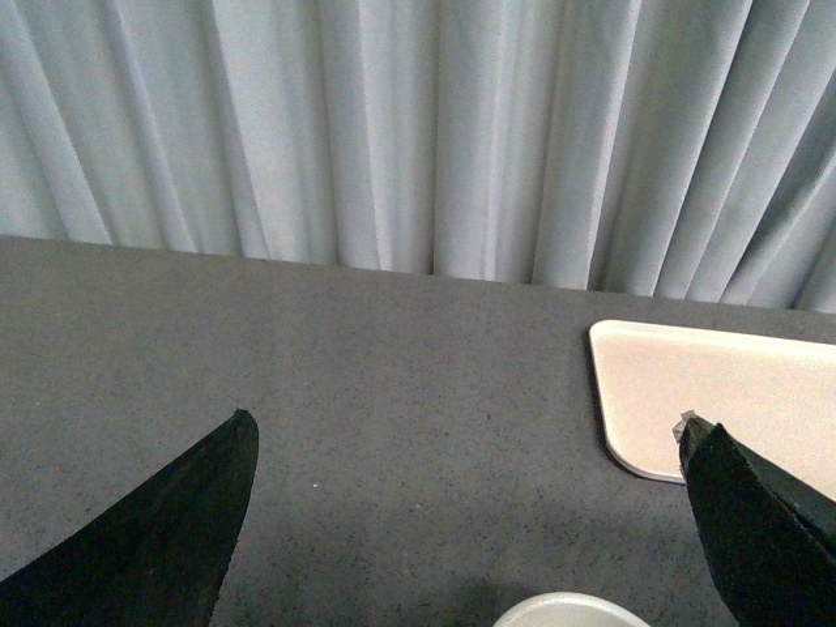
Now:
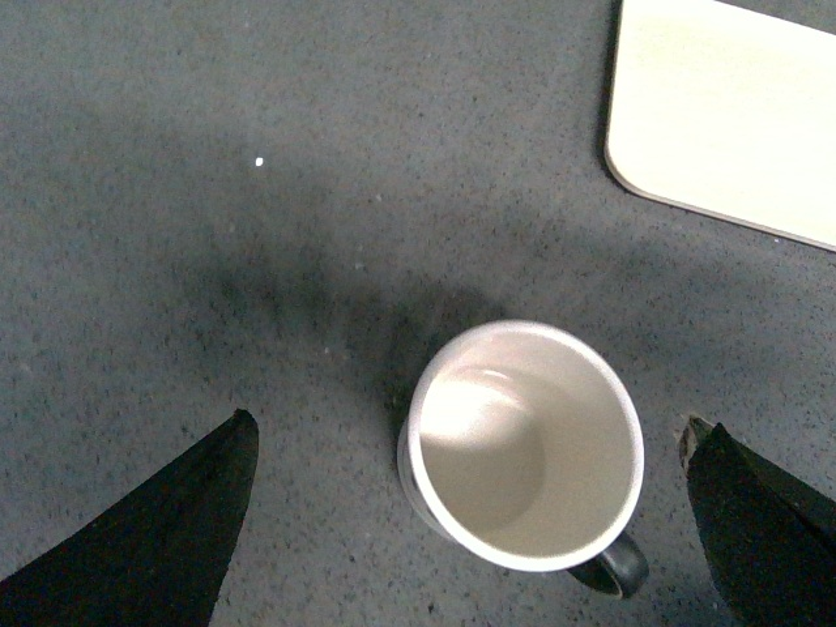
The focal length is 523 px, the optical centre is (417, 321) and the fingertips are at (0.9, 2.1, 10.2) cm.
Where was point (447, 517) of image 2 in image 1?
out of view
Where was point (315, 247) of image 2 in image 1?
[365, 557]
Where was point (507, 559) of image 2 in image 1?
out of view
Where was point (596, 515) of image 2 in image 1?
out of view
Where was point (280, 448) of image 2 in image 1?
out of view
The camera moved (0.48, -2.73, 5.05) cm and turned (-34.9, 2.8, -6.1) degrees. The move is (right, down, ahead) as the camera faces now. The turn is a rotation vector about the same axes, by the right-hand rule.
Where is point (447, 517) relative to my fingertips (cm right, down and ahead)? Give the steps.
Same point in image 1: out of view, so can't triangulate
Estimated depth ≈ 17.4 cm
Right of the camera = (x - centre x) * depth / focal length = (447 - 417) * 17.4 / 523 = 1.0 cm
Down from the camera = (y - centre y) * depth / focal length = (517 - 321) * 17.4 / 523 = 6.5 cm
From the fingertips = (right, down, depth) - fingertips = (1.0, 6.5, 17.4) - (0.9, 2.1, 10.2) = (0.1, 4.4, 7.2) cm
Between the fingers? no
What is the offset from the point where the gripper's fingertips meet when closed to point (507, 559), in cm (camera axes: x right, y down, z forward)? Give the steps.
Same point in image 1: out of view, so can't triangulate
Estimated depth ≈ 17.7 cm
Right of the camera = (x - centre x) * depth / focal length = (507 - 417) * 17.7 / 523 = 3.0 cm
Down from the camera = (y - centre y) * depth / focal length = (559 - 321) * 17.7 / 523 = 8.1 cm
From the fingertips = (right, down, depth) - fingertips = (3.0, 8.1, 17.7) - (0.9, 2.1, 10.2) = (2.1, 6.0, 7.5) cm
Between the fingers? no
